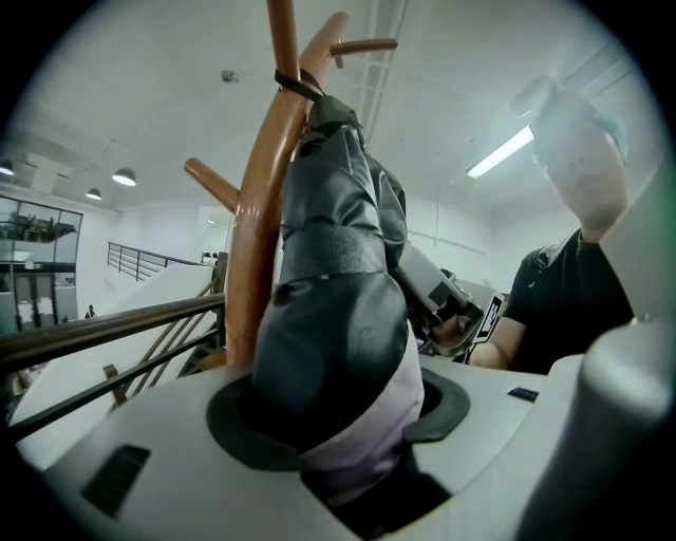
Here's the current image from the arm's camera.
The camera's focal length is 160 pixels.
Judging by depth only, is the coat rack seen at <252, 244> nearer to the viewer than the surface at <342, 180>? (Y/N)

N

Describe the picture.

A black bag-like item hangs from a wooden rack in a bright indoor space, with a person in a dark shirt on the right and a railing on the left.

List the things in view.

Wooden rack, black bag-like item, person, railing, ceiling lights

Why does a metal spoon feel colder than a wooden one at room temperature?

Metal conducts heat away from your hand faster than wood does.

Compute the depth of the surface at <221, 223> in camera coordinates. (Unit: centimeters) Leave out the unit.

348.7

Next: the surface at <421, 272> or the surface at <396, 163>, which is closer to the camera?

surface at <421, 272>

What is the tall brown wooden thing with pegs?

A coat rack

